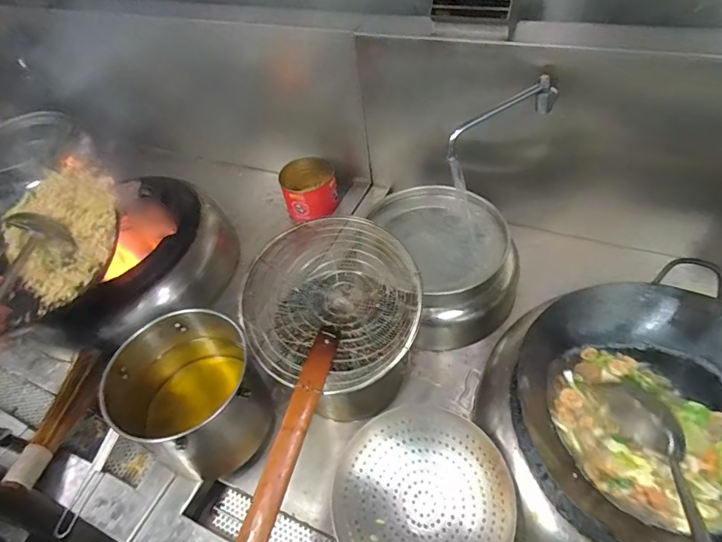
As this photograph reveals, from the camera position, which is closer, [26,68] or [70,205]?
[70,205]

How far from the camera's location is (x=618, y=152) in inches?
42.33

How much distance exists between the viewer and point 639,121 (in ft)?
3.379

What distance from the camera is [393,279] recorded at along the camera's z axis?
83.8cm

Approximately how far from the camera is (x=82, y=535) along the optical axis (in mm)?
1496

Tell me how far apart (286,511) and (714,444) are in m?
0.688

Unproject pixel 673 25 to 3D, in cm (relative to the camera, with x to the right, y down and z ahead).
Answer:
(63.0, -49.5, 93.2)

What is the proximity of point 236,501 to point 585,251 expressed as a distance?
3.090 ft

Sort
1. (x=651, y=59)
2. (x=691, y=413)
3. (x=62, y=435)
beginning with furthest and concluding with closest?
(x=651, y=59) → (x=62, y=435) → (x=691, y=413)

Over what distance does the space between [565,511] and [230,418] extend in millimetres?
517

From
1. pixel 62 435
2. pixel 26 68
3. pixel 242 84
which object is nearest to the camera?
pixel 62 435

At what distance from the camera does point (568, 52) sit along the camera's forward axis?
3.454ft

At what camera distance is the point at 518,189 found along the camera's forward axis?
1212mm

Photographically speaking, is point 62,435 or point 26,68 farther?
point 26,68

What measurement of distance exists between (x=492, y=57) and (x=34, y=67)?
1249mm

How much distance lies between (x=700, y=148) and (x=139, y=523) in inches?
50.81

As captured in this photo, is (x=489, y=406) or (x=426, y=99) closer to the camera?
(x=489, y=406)

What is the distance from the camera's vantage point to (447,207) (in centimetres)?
101.6

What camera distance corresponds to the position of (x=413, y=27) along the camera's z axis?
93.0cm

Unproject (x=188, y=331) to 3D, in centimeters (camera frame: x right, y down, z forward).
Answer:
(-31.8, 11.2, 85.4)

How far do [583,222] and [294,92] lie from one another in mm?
1037

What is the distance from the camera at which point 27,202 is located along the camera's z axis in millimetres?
1035

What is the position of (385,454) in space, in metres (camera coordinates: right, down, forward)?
(0.041, 0.312, 0.786)
